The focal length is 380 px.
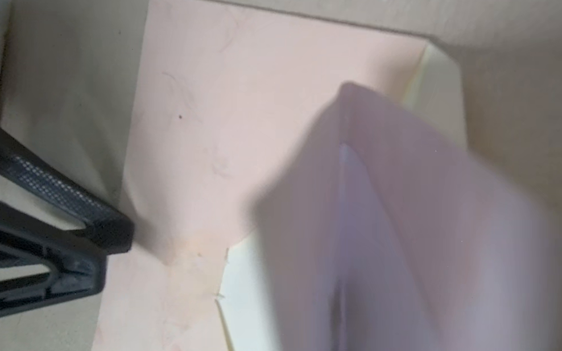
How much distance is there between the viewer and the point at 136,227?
163mm

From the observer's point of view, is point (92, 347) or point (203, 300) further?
point (92, 347)

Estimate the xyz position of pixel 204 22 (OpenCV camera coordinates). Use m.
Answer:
(-0.024, -0.047, 0.144)

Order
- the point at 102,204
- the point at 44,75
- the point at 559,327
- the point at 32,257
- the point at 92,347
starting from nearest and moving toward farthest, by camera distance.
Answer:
the point at 559,327 → the point at 32,257 → the point at 102,204 → the point at 92,347 → the point at 44,75

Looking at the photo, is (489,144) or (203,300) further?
(203,300)

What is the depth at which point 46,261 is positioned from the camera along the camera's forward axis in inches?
5.18

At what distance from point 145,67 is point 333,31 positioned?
82 millimetres

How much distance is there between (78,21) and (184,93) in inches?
2.98

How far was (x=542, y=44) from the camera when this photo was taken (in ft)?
0.266

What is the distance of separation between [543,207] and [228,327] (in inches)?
4.07

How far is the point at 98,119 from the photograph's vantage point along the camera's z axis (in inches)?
7.13

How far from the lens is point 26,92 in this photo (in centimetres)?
22.0

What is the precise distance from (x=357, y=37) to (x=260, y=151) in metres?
0.043

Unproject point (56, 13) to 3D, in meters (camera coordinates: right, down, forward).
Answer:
(-0.098, -0.066, 0.203)

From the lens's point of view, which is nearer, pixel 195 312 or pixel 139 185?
pixel 195 312

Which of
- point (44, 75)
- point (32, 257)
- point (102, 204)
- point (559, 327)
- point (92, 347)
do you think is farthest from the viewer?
point (44, 75)

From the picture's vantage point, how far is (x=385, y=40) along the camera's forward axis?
0.339 feet

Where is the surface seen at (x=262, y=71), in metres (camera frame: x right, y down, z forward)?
(-0.004, -0.029, 0.127)

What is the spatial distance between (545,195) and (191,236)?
113 millimetres

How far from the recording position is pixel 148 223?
0.522 feet

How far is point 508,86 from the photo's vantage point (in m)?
0.085

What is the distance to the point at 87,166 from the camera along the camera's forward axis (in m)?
0.185

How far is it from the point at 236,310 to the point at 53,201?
8.0 centimetres
